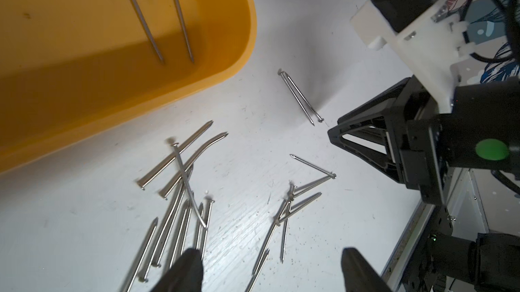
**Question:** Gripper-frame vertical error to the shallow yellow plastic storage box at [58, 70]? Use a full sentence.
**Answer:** The TCP, moving up or down in the gripper frame to center on the shallow yellow plastic storage box at [58, 70], needs to go 52 millimeters up.

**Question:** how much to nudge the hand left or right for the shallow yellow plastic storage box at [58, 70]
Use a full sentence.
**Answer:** Compared with the fingertips, the shallow yellow plastic storage box at [58, 70] sits off to the side by 140 millimeters left.

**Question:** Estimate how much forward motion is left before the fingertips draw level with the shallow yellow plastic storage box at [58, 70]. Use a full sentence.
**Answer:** Moving straight along its axis, the tool tip reaches the level of the shallow yellow plastic storage box at [58, 70] after 86 millimeters.

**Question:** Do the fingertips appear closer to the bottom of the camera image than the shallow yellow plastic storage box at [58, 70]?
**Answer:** Yes.

